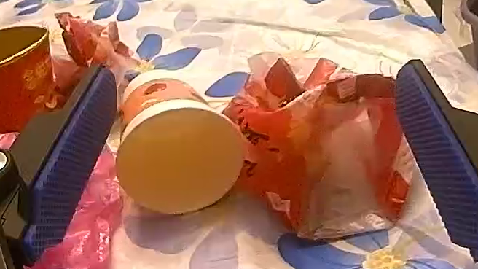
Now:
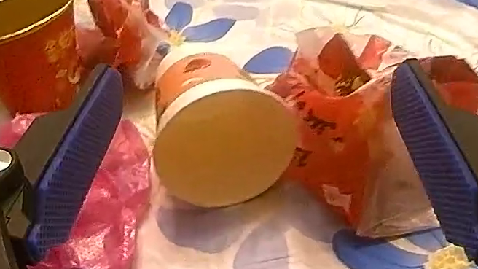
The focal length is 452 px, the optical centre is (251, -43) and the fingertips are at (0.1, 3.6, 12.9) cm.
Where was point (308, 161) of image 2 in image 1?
[254, 172]
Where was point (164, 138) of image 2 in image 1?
[123, 154]
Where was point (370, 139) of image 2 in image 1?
[306, 150]
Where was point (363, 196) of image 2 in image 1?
[301, 202]
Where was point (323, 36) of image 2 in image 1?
[268, 61]
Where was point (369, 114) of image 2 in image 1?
[303, 128]
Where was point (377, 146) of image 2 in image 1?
[315, 156]
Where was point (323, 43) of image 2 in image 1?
[269, 67]
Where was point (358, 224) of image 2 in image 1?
[299, 228]
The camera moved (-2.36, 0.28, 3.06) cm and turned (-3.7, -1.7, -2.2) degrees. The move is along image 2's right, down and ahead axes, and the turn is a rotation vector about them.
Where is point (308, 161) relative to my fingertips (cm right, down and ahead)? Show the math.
Same point in image 1: (254, 172)
Lens distortion: too large to triangulate
Depth by eye ~ 20.7 cm
Right of the camera ~ 2.8 cm
Down from the camera ~ 10.1 cm
Offset = (right, down, depth) - fingertips = (2.8, 10.1, 20.7) - (0.1, 3.6, 12.9) = (2.7, 6.5, 7.8) cm
Between the fingers? no
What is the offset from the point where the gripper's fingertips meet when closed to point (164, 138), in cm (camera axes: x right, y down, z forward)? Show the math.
Same point in image 1: (123, 154)
Lens distortion: too large to triangulate
Depth by eye ~ 18.9 cm
Right of the camera ~ -4.0 cm
Down from the camera ~ 8.1 cm
Offset = (right, down, depth) - fingertips = (-4.0, 8.1, 18.9) - (0.1, 3.6, 12.9) = (-4.1, 4.5, 6.0) cm
Between the fingers? no
